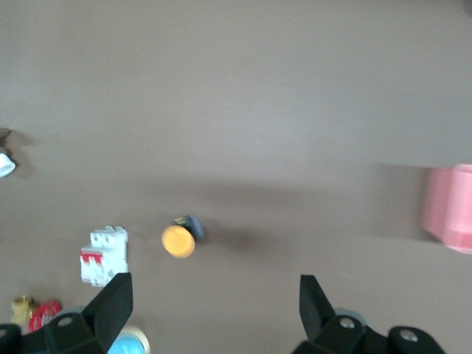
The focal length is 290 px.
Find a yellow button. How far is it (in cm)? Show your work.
Position in the image: (178, 240)
Endpoints: (166, 229), (190, 253)
Apparent size = √((190 - 166)² + (253 - 229)²) = 34 px
True size ≈ 4.5 cm
Depth = focal length × true size / apparent size = 290 × 4.5 / 34 = 38.4 cm
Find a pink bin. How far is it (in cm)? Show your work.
Position in the image: (448, 198)
Endpoints: (446, 168), (446, 246)
Apparent size = 246 - 168 = 78 px
True size ≈ 11.0 cm
Depth = focal length × true size / apparent size = 290 × 11.0 / 78 = 40.9 cm
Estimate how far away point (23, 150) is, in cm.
45.4
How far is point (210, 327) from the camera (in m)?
0.46
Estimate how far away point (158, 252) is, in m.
0.46
